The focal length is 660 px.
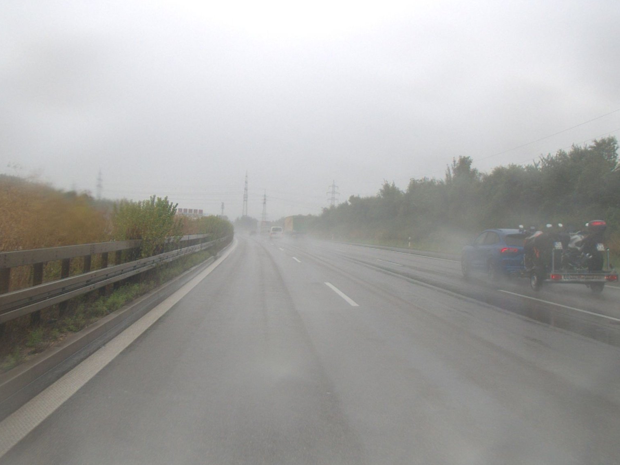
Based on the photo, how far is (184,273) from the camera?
67.3ft

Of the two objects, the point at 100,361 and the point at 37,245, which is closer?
the point at 100,361

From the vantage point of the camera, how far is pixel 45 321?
9369 millimetres

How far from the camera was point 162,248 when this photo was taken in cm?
1772

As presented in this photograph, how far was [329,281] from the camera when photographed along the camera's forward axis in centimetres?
1940

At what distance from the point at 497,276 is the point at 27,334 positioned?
555 inches

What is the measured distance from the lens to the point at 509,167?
177 feet

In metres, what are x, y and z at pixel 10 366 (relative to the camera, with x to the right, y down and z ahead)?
(-2.94, 1.25, 6.36)

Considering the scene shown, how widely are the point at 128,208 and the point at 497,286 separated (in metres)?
10.6

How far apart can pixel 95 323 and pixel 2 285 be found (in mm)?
1583

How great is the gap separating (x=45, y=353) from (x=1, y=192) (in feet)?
6.04

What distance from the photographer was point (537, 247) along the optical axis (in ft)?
61.8

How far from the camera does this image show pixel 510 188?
53.1 metres

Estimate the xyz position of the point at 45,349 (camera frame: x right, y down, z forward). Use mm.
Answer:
(-3005, 1270, 7367)

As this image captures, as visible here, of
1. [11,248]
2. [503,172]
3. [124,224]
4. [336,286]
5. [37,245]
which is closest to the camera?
[11,248]

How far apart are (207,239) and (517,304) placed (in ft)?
79.1

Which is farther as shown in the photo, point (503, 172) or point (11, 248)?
point (503, 172)

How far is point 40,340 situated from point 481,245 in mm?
17099

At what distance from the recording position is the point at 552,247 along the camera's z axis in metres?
17.1

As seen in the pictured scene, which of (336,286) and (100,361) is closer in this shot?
(100,361)

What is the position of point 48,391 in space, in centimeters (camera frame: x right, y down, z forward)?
(-240, 139, 597)

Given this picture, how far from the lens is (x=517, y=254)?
753 inches

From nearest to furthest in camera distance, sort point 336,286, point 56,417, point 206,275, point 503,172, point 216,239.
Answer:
point 56,417
point 336,286
point 206,275
point 216,239
point 503,172
